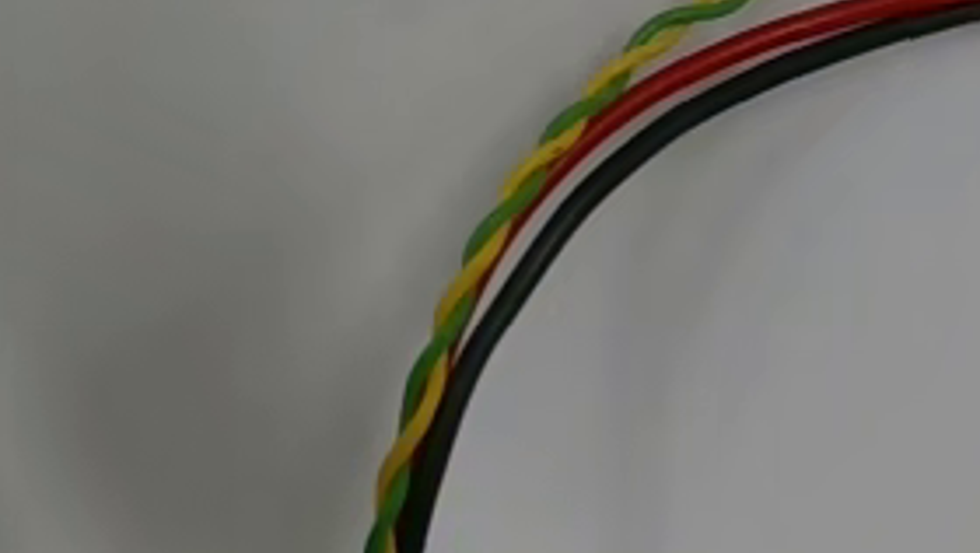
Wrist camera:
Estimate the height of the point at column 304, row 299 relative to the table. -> 0.000m
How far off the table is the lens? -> 0.102m
